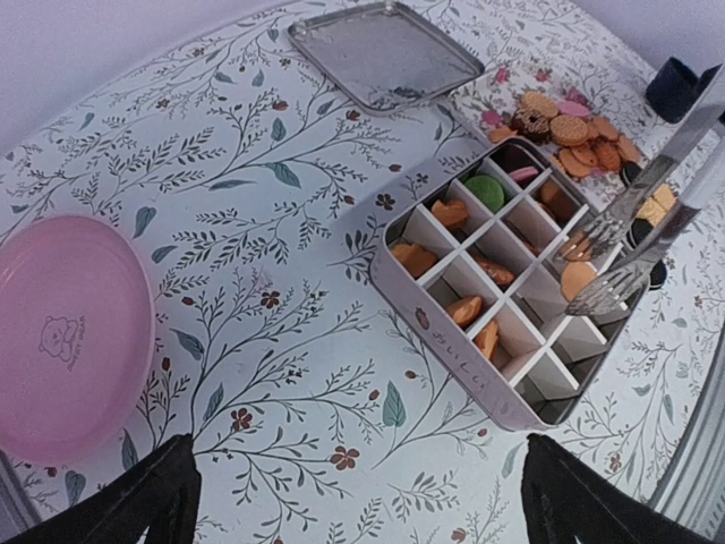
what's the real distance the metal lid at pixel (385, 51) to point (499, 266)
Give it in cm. about 30.6 cm
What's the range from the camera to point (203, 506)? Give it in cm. about 21.6 cm
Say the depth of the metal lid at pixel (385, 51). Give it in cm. about 41.5 cm
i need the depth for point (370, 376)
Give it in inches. about 10.6 in
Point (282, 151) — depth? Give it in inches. about 13.3 in
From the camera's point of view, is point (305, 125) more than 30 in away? no
